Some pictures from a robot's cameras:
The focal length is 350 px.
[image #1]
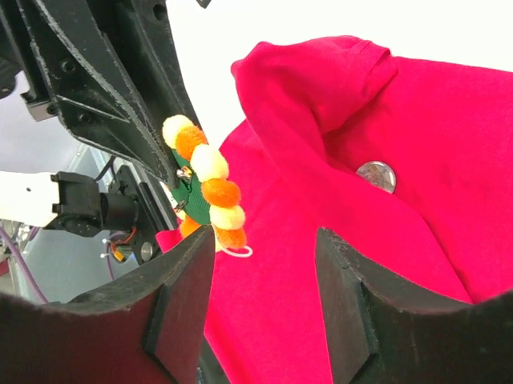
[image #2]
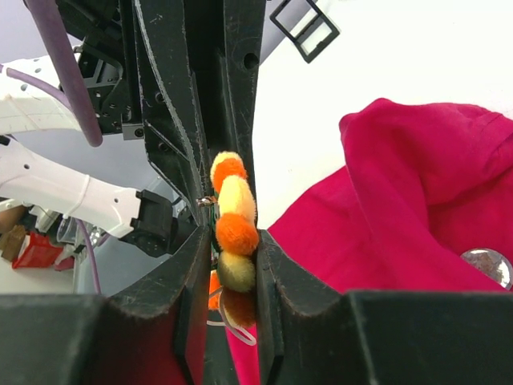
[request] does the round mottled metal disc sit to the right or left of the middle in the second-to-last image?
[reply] right
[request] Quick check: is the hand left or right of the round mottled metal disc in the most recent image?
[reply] left
